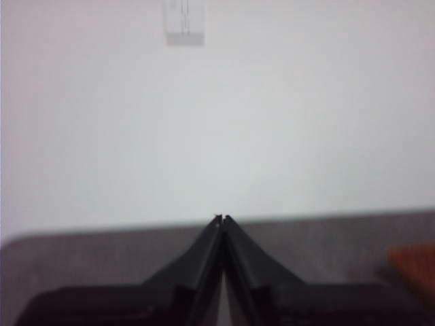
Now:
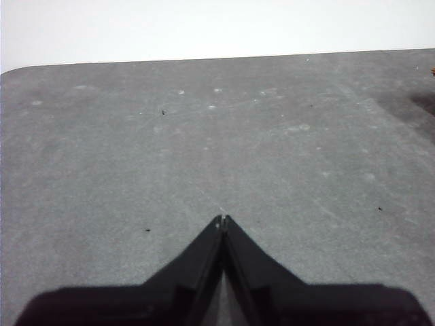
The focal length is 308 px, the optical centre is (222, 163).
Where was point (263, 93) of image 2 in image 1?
hidden
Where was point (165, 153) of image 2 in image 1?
out of view
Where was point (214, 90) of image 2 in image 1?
hidden
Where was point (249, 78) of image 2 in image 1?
hidden
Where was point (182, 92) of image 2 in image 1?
hidden
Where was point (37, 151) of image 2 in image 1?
out of view
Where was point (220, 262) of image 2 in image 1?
on the gripper
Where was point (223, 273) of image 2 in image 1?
on the gripper
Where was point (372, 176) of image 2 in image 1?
out of view
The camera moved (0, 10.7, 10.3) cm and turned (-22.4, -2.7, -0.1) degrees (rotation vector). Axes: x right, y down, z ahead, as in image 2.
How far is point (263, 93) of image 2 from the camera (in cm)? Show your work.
Same point in image 1: hidden, so can't triangulate
Depth ≈ 53.5 cm
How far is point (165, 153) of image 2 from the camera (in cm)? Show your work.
Same point in image 1: out of view, so can't triangulate
Depth ≈ 37.9 cm
